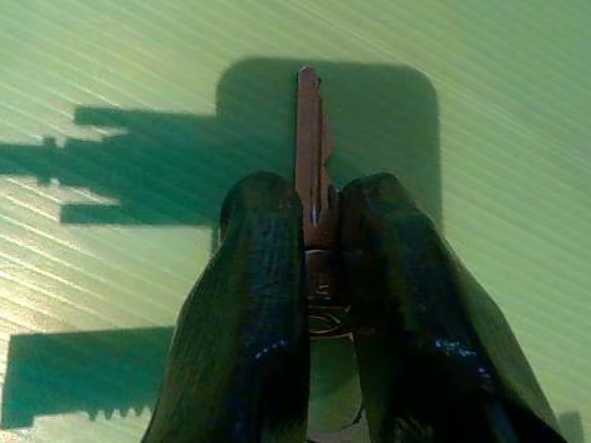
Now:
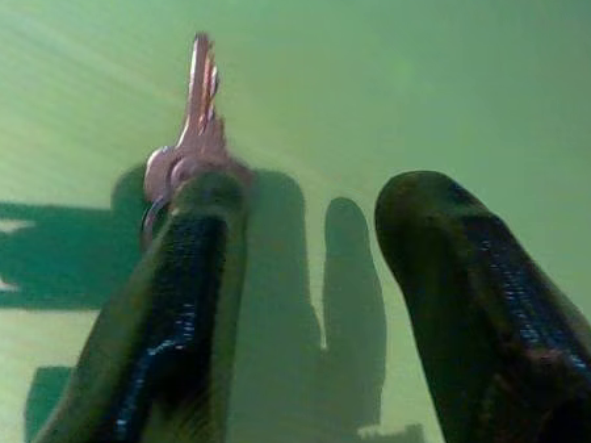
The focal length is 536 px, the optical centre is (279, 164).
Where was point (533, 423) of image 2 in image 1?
on the gripper
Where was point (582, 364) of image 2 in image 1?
on the gripper
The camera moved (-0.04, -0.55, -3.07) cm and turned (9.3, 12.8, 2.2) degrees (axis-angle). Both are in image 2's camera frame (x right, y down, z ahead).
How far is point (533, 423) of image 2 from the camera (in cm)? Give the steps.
In image 1: it moves with the camera, so can't triangulate
Depth by eye: about 6.0 cm
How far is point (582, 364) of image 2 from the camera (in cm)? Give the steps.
In image 1: it moves with the camera, so can't triangulate
Depth by eye: about 5.8 cm
